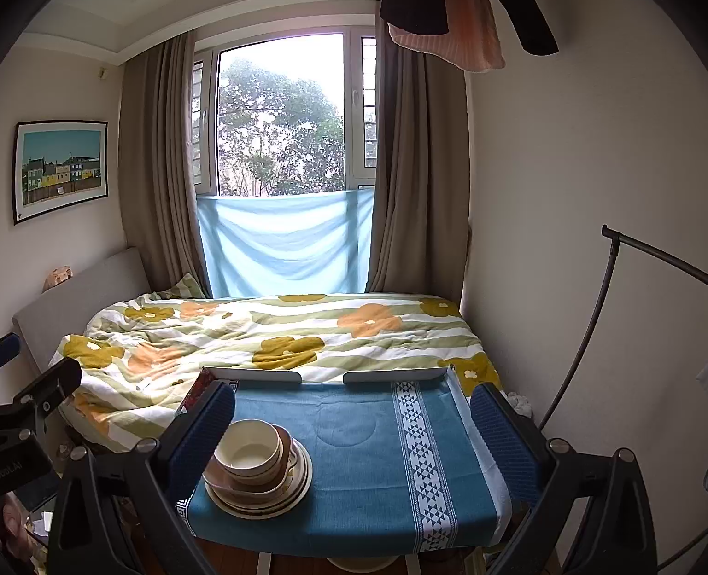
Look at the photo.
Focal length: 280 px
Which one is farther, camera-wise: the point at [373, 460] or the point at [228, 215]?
The point at [228, 215].
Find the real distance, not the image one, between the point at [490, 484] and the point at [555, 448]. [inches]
17.9 in.
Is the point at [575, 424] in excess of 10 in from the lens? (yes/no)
Yes.
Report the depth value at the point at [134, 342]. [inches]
39.0 in.
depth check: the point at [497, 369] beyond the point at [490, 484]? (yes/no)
Yes.
